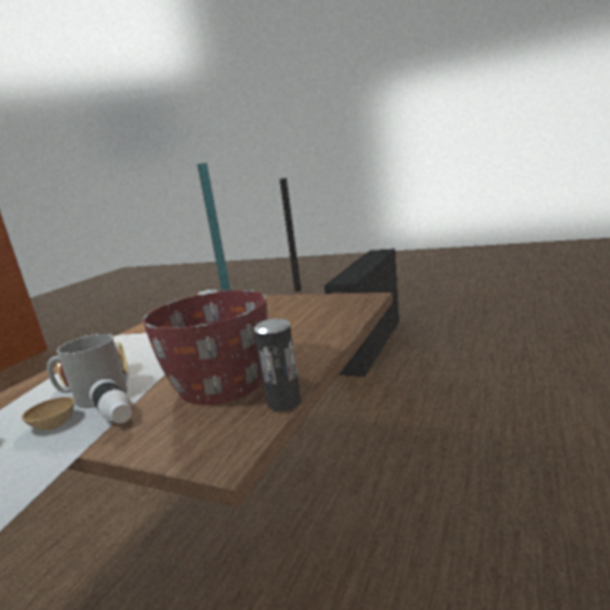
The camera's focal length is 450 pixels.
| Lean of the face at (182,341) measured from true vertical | 3 deg |
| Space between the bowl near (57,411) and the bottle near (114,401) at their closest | 2.4 centimeters |
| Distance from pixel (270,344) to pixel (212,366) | 10.9 centimeters |
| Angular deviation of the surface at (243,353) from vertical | 9 deg |
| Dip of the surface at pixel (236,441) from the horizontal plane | 0 deg |
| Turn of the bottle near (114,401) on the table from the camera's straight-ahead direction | 35 deg |
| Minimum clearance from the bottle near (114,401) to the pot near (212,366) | 6.7 centimeters |
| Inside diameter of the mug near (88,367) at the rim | 9.0 centimeters |
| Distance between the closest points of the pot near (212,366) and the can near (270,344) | 2.7 centimeters |
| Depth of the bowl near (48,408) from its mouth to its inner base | 2.7 centimeters |
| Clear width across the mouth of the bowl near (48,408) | 7.5 centimeters |
